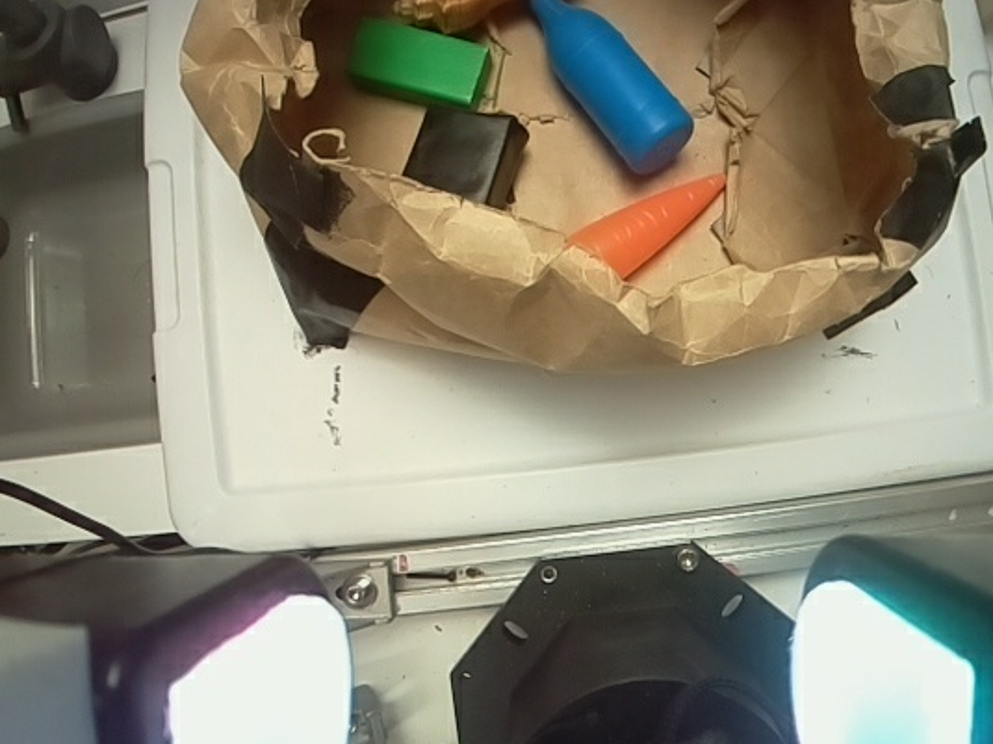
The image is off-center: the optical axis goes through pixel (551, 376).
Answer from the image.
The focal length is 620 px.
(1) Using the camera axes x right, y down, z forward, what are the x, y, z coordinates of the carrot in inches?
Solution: (1.3, -2.4, 10.8)
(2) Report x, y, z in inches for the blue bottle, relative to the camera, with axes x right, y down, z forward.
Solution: (0.8, -5.3, 10.5)
